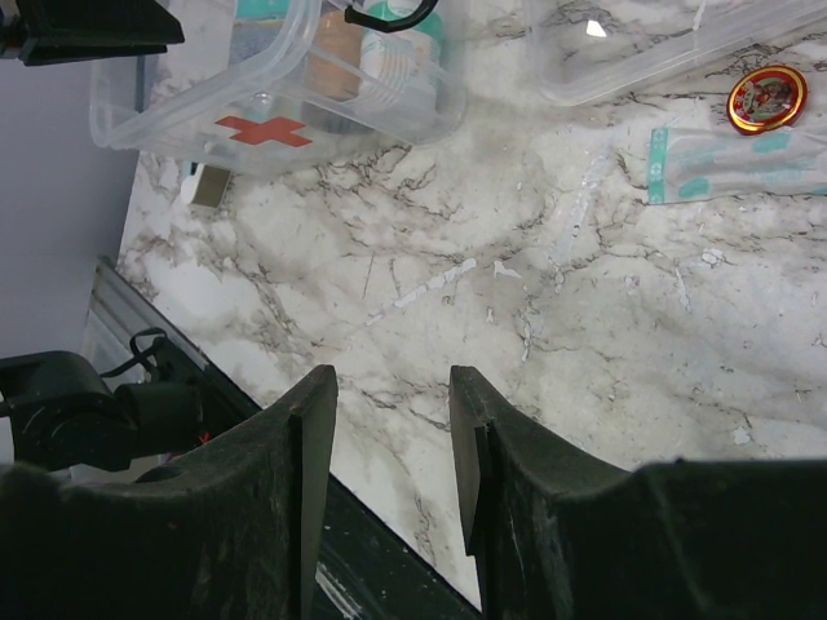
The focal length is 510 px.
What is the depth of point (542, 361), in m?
0.256
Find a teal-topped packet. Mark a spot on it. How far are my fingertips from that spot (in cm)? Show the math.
Where the fingertips would meet: at (392, 374), depth ≈ 14.9 cm
Teal-topped packet: at (695, 164), depth ≈ 20.7 cm
Forward = object depth − fingertip depth = 20.7 − 14.9 = 5.8 cm
Right of the fingertips ≈ 12.2 cm
Down from the fingertips ≈ -7.9 cm
Straight-line distance = √(forward² + right² + down²) = √(5.8² + 12.2² + (-7.9)²) = 15.6 cm
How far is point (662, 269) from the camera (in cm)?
22.1
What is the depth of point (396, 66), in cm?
24.0
